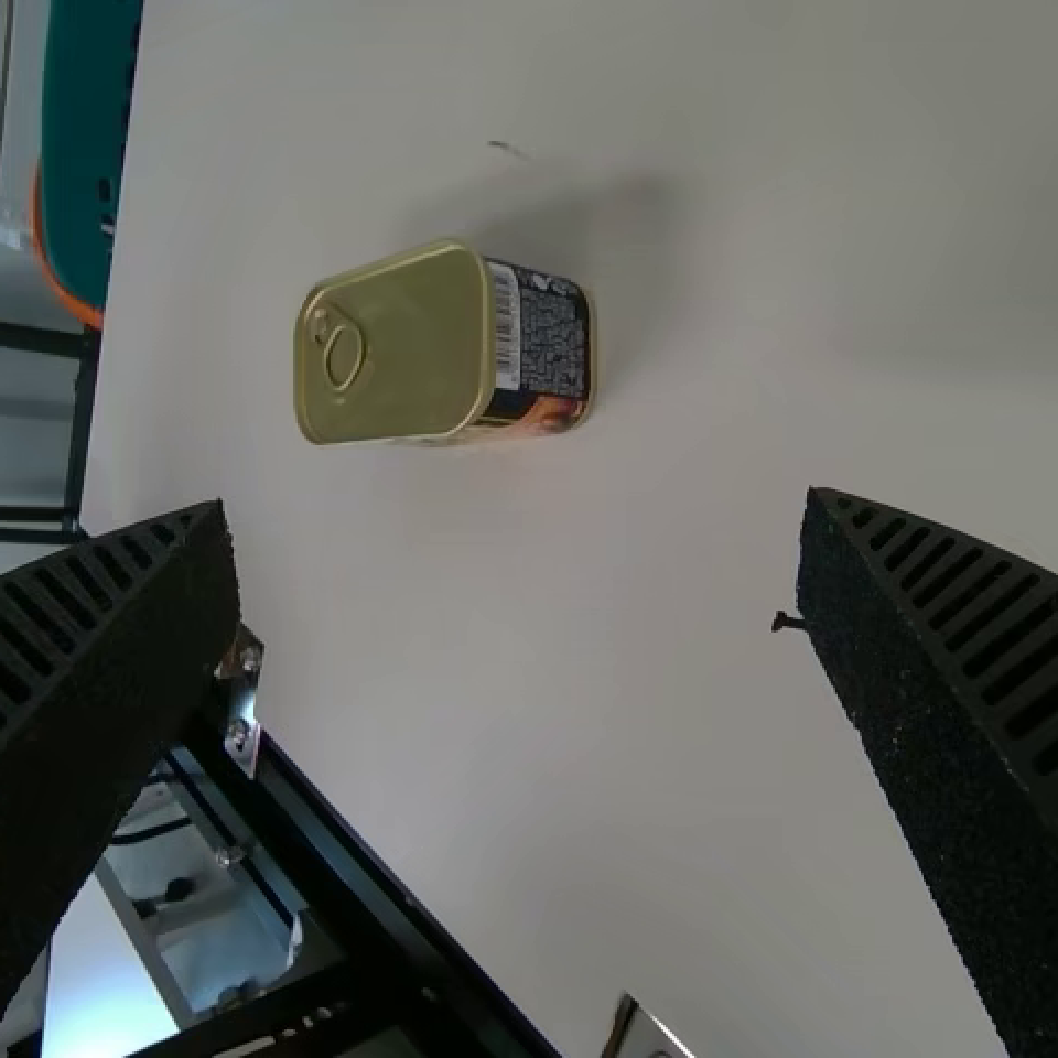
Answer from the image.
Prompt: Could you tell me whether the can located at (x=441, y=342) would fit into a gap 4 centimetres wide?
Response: No

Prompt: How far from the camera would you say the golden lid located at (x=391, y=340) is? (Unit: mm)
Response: 273 millimetres

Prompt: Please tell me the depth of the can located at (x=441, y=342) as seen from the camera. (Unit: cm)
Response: 25.5 centimetres

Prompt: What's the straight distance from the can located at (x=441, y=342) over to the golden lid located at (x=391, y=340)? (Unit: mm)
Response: 27 millimetres

